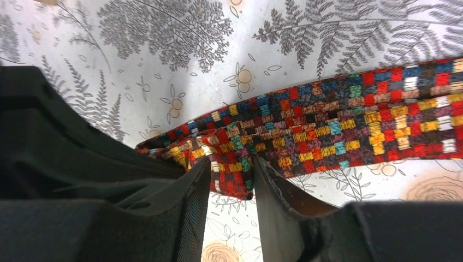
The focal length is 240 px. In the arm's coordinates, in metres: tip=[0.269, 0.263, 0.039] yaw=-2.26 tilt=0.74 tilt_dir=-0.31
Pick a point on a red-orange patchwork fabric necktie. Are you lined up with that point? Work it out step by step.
Red-orange patchwork fabric necktie: pixel (368, 117)
Spot straight below the gripper: (232, 162)
Offset right in the picture: about 0.079 m
Offset up in the picture: about 0.029 m
Picture right, in the arm's axes = (cos(yaw), sin(yaw)) = (cos(-2.26), sin(-2.26)) = (-0.636, -0.772)
Picture up, in the arm's axes = (-sin(yaw), cos(yaw)) = (0.772, -0.636)
Move = offset right * picture right + offset up * picture up = 0.079 * (-0.636, -0.772) + 0.029 * (0.772, -0.636) = (-0.028, -0.079) m
New position = tip + move = (0.269, 0.263) + (-0.028, -0.079) = (0.241, 0.184) m
Distance to move = sqrt((-0.028)^2 + (-0.079)^2) = 0.084 m
Lined up (within 0.02 m)? 0.084 >= 0.02, so no
